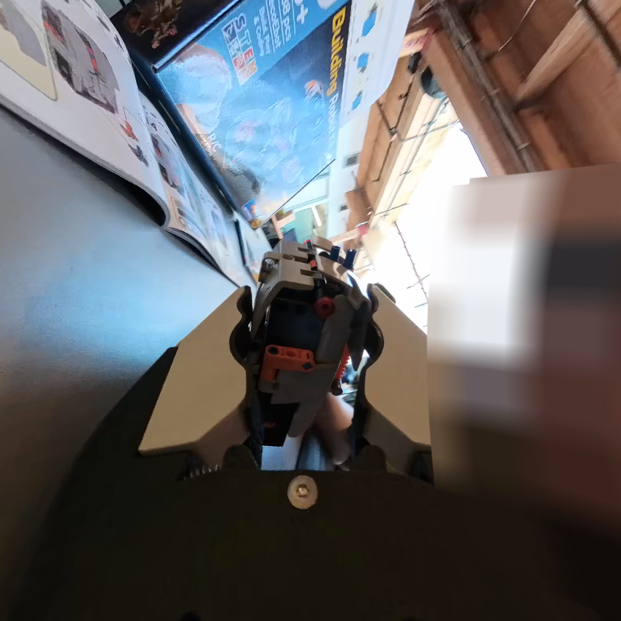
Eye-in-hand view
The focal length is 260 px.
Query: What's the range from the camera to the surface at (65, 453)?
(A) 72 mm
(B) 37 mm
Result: (A) 72 mm
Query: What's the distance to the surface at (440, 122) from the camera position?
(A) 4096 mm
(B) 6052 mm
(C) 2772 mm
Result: (A) 4096 mm
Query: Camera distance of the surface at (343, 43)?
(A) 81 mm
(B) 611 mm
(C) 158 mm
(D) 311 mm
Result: (D) 311 mm
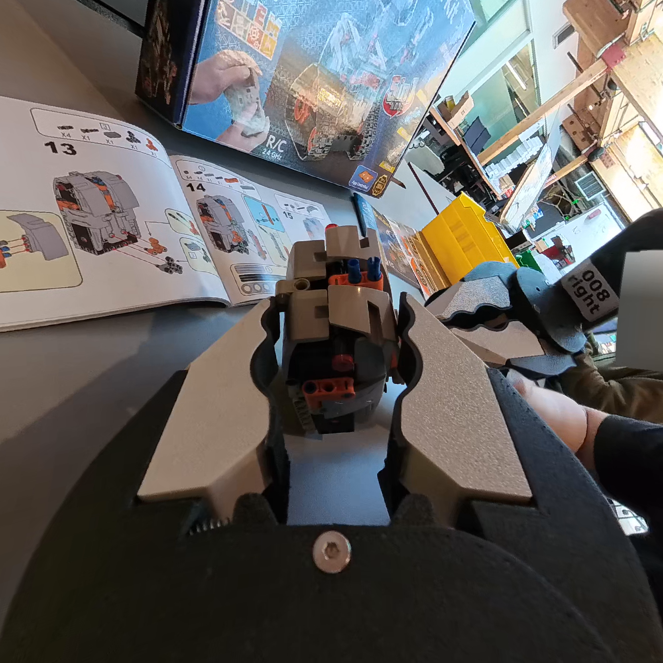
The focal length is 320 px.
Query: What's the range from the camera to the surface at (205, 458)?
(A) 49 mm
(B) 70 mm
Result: (B) 70 mm
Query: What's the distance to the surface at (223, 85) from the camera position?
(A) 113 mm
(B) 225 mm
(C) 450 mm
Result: (B) 225 mm
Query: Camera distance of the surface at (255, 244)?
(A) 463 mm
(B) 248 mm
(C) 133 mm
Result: (B) 248 mm
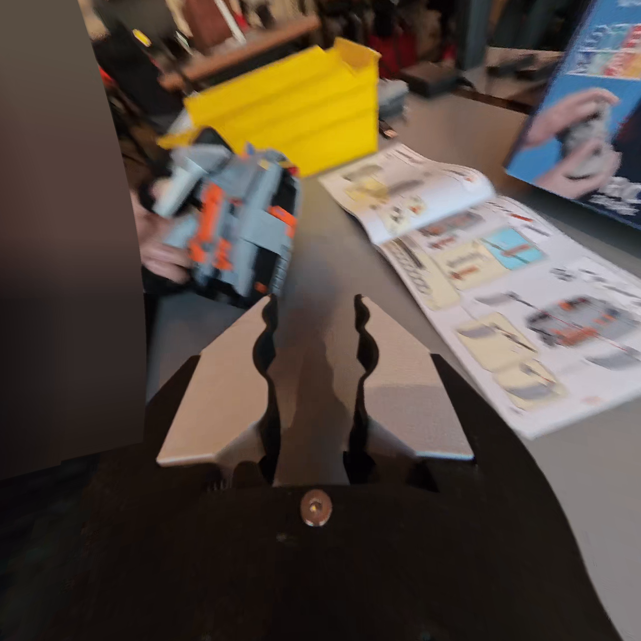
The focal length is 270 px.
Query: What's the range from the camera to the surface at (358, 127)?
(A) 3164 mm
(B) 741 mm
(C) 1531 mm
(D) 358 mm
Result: (D) 358 mm
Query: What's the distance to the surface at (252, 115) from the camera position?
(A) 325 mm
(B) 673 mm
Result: (A) 325 mm
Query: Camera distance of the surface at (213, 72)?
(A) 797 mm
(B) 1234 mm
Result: (B) 1234 mm
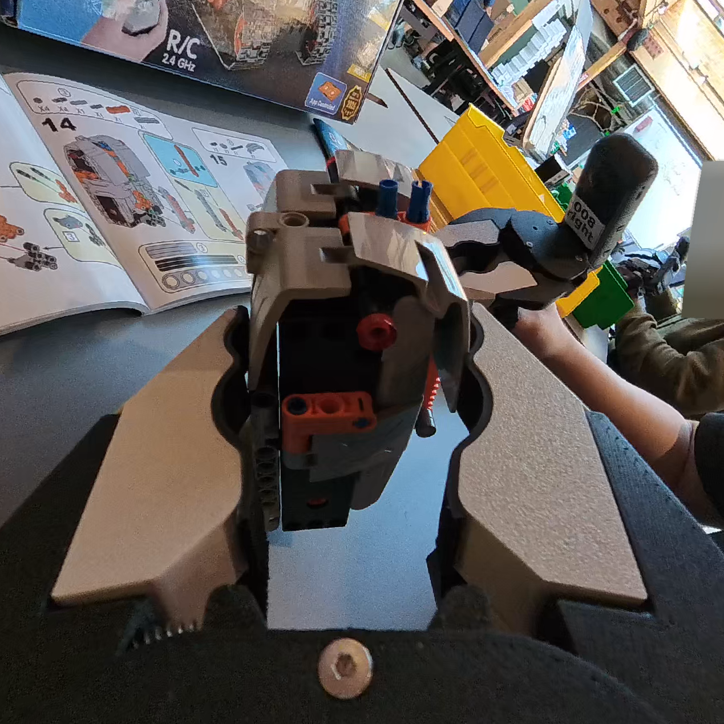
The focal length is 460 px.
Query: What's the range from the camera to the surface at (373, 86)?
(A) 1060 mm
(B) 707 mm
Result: (B) 707 mm
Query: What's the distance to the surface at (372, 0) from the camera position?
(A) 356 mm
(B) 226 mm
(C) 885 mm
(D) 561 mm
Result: (A) 356 mm
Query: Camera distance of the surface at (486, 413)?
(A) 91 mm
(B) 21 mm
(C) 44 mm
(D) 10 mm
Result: (A) 91 mm
